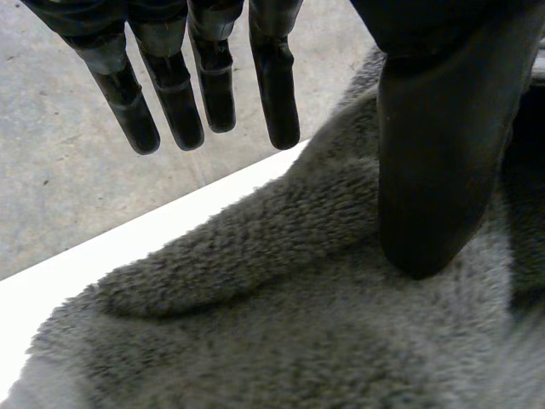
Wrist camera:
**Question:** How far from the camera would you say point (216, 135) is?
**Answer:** I'd say 582 millimeters.

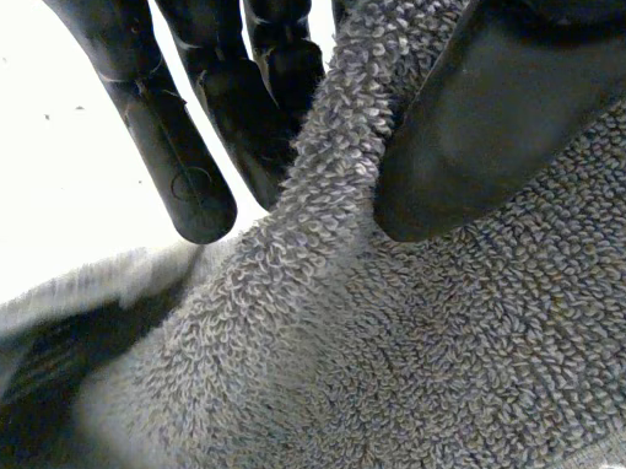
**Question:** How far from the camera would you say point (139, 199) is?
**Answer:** I'd say 683 millimeters.

